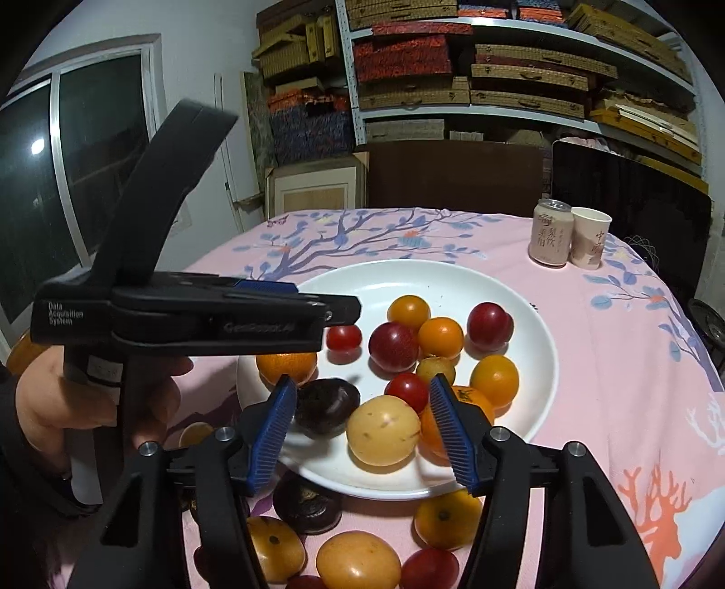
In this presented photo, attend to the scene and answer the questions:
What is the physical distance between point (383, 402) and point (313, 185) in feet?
4.682

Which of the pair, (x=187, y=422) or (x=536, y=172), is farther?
(x=536, y=172)

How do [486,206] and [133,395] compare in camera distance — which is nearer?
[133,395]

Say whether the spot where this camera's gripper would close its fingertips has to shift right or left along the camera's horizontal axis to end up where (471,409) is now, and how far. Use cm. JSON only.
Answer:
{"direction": "right", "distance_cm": 3.8}

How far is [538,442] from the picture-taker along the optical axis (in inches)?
5.90

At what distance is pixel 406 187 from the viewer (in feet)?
4.032

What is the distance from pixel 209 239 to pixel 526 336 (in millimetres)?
1526

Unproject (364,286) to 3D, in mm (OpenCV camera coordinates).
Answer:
(1, -25, 313)

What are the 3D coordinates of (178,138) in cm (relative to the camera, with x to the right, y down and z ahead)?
(-6.9, -6.4, 7.2)

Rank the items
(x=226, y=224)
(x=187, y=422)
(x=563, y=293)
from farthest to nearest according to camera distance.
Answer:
(x=226, y=224) → (x=563, y=293) → (x=187, y=422)

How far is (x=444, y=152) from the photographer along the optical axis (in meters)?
1.084

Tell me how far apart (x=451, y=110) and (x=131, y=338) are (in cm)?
135.0

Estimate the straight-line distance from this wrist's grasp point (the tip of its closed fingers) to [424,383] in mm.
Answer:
64

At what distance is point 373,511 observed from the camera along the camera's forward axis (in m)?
0.136

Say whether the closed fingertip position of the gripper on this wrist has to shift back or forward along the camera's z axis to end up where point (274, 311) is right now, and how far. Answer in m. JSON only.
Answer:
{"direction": "back", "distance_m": 0.031}

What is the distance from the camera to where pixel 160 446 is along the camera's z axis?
0.063 m

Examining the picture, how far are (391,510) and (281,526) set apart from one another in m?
0.065

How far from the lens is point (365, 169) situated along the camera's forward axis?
4.050 ft

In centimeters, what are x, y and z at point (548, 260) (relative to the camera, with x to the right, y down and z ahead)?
(26.8, -7.0, 33.9)

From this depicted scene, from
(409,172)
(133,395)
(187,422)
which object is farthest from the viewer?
(409,172)

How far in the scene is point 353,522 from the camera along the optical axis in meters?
0.131

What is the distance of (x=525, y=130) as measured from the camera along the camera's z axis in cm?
92.5

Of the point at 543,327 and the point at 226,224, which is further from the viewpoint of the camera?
the point at 226,224

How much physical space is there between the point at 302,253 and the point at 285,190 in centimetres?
119.4

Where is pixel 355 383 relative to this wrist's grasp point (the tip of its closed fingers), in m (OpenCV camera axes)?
(-0.008, 0.024, 0.089)

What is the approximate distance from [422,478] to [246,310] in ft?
0.437

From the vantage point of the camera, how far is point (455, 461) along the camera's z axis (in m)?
0.081
